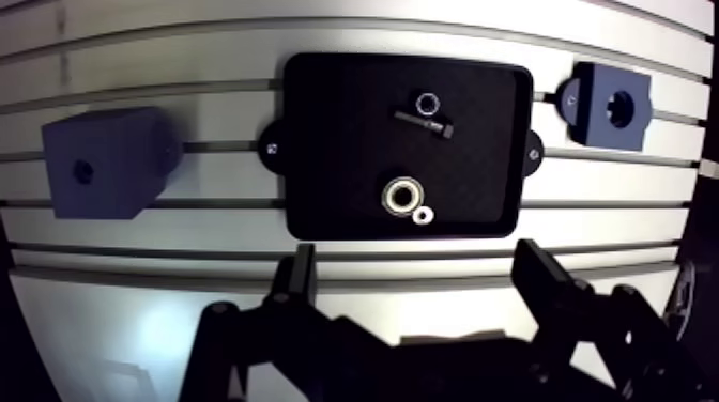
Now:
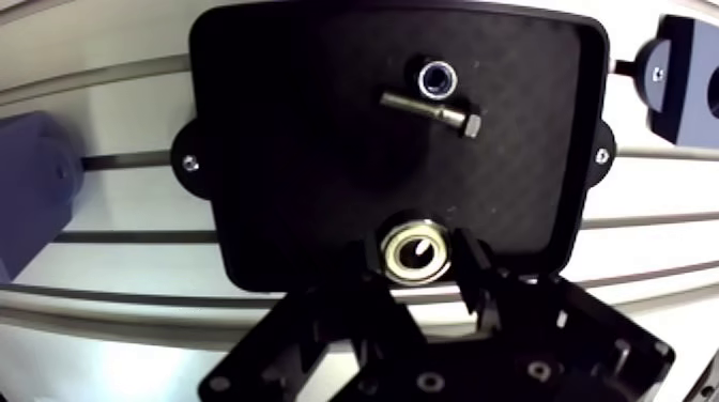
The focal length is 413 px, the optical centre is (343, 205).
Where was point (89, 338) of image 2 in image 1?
[157, 289]
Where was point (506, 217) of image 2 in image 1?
[471, 194]
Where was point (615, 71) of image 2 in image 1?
[543, 100]
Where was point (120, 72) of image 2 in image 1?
[223, 86]
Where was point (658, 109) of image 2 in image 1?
[573, 123]
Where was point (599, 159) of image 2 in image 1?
[532, 156]
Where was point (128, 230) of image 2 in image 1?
[210, 199]
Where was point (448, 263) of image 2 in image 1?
[434, 210]
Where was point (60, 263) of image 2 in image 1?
[149, 226]
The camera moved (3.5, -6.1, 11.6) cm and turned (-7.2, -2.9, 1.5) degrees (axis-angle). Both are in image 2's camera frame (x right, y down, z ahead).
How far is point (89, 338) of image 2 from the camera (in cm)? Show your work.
In image 1: (157, 289)
Lens distortion: too large to triangulate
Depth by eye ≈ 25.4 cm
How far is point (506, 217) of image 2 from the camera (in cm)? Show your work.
In image 1: (471, 194)
Lens distortion: too large to triangulate
Depth by eye ≈ 21.7 cm
